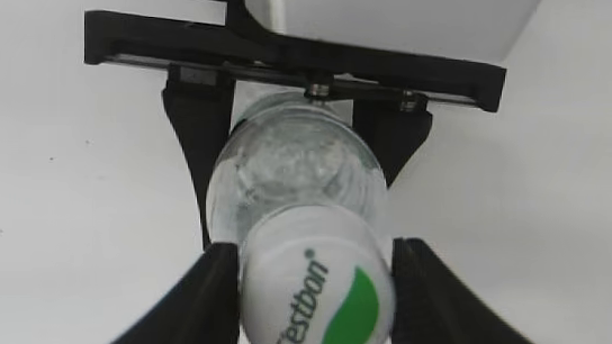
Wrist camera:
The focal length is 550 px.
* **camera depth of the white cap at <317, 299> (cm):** 10
